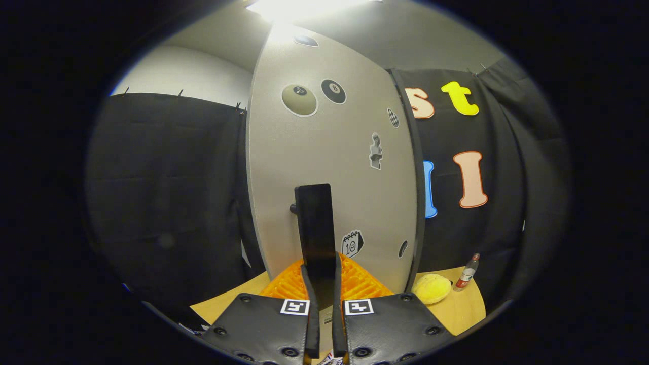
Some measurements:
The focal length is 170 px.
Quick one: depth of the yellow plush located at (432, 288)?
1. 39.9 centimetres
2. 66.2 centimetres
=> 1
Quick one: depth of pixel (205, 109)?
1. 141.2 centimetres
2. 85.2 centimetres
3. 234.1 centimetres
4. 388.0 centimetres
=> 2
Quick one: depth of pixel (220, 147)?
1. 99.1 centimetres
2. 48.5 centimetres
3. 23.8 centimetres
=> 1
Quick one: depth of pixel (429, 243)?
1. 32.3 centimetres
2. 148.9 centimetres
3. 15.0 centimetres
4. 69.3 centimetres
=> 4
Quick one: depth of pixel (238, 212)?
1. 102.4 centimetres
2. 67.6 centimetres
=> 1
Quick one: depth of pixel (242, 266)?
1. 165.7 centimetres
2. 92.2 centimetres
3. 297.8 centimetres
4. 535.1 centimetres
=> 2
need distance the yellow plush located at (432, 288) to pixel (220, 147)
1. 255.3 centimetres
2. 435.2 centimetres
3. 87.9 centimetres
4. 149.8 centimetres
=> 4
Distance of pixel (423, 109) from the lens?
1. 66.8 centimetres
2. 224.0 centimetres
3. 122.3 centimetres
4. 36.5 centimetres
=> 1
